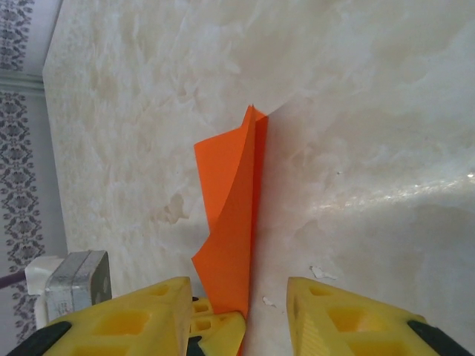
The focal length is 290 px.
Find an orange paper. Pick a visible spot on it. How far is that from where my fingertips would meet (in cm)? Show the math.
Where the fingertips would meet: at (239, 291), depth: about 9.3 cm
Orange paper: at (230, 157), depth: about 20.9 cm
Ahead = object depth - fingertip depth = 20.9 - 9.3 = 11.6 cm
Right of the fingertips: about -0.6 cm
Down from the fingertips: about -5.2 cm
Straight-line distance = sqrt(ahead^2 + right^2 + down^2) = sqrt(11.6^2 + (-0.6)^2 + (-5.2)^2) = 12.7 cm
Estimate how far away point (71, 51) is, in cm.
50.6
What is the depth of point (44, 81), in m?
0.690
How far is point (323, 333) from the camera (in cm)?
6.0
